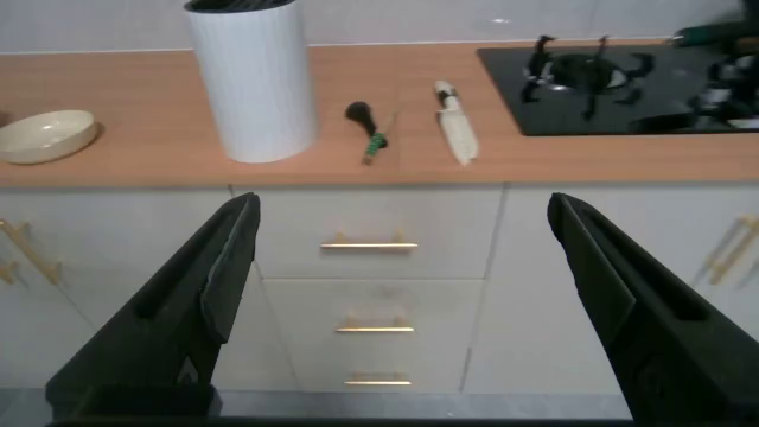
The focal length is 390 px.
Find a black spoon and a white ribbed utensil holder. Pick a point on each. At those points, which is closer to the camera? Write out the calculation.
Black spoon: pixel (361, 116), depth ≈ 58.4 cm
White ribbed utensil holder: pixel (254, 78), depth ≈ 44.5 cm
Compare the depths: 44.5 < 58.4
Closer: white ribbed utensil holder
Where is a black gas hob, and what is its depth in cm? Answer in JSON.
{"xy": [617, 77], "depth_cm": 67.7}
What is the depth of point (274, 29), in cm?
43.2
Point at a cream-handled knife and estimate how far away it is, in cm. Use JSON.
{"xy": [457, 122], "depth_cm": 56.2}
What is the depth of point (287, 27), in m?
0.446
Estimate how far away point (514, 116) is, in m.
0.596
